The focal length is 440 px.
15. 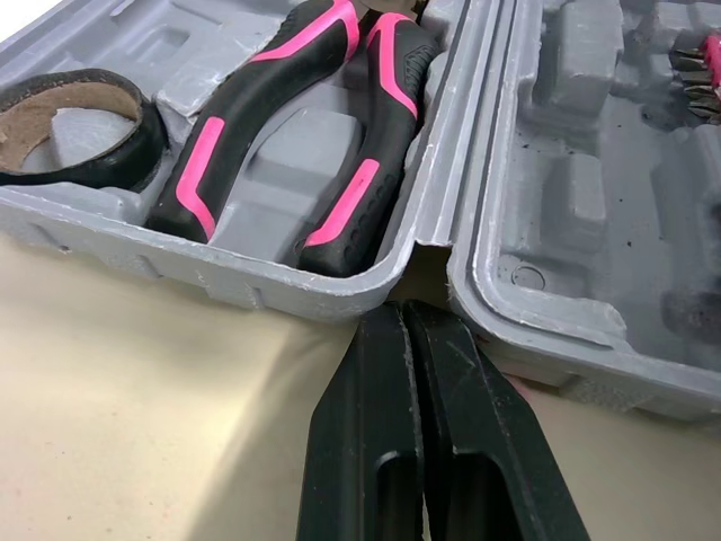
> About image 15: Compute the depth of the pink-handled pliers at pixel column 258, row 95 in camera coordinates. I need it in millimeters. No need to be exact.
115
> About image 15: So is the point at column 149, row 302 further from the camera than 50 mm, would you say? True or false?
True
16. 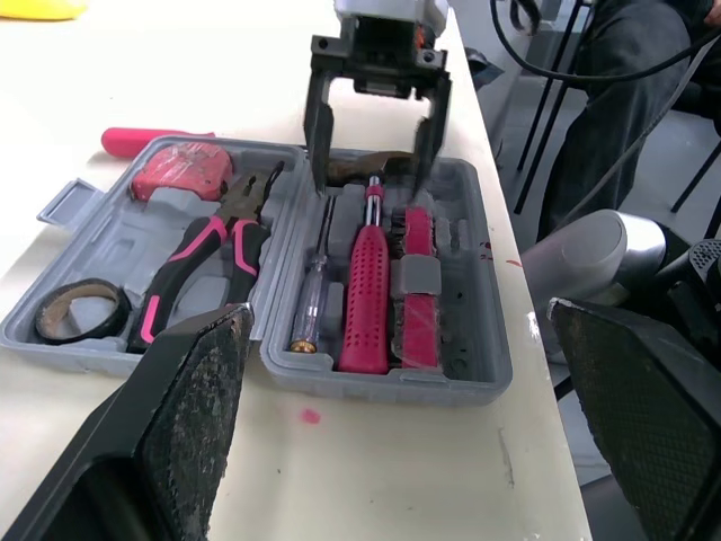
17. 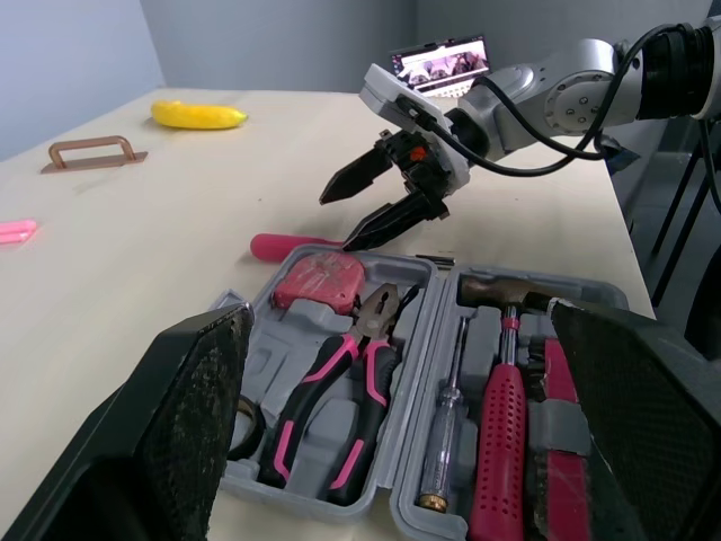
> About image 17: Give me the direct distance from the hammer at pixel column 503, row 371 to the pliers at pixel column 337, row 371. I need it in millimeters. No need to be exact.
94
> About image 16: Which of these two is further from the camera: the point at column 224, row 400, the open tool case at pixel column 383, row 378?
open tool case at pixel column 383, row 378
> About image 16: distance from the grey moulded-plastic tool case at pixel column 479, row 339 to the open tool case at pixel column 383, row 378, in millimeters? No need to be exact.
57
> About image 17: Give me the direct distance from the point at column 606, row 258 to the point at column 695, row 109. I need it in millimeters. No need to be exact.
117
